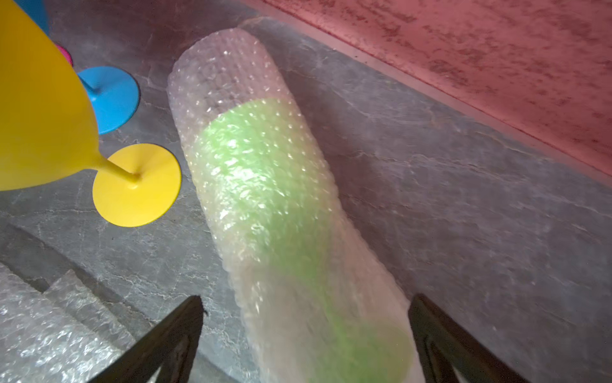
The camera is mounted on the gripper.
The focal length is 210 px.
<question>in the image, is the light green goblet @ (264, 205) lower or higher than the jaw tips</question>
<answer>higher</answer>
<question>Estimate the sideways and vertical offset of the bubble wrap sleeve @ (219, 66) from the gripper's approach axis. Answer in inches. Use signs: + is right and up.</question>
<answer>-2.1, 3.6</answer>
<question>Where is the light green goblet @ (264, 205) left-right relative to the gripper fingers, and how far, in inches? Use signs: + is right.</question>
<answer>-0.9</answer>
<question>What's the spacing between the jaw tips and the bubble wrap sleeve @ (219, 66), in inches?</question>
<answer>5.5</answer>
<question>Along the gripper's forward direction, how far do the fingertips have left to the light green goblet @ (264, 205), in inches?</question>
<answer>1.7</answer>
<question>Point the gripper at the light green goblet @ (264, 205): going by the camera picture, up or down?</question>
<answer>up</answer>
